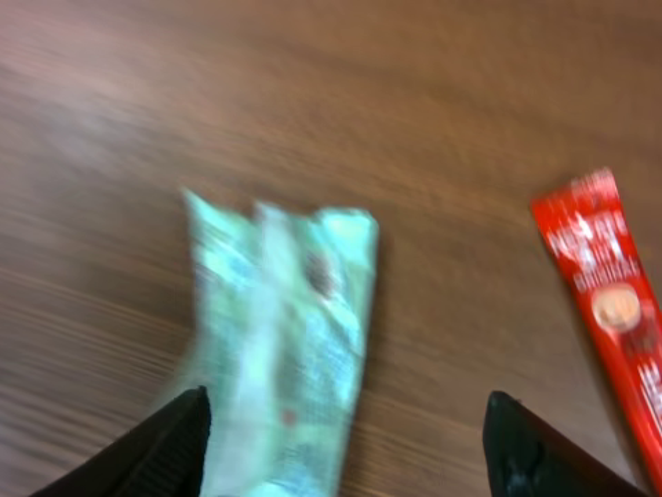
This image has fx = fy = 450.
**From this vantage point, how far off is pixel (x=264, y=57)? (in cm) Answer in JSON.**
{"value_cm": 21.0}

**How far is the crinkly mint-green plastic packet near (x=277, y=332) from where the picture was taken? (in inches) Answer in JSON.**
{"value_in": 7.5}

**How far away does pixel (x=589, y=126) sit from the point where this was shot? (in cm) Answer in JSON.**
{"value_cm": 19.7}

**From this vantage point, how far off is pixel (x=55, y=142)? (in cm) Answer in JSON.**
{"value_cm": 20.8}

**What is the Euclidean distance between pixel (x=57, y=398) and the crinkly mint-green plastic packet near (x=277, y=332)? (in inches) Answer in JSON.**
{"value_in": 3.8}

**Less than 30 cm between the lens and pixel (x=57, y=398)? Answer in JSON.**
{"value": true}

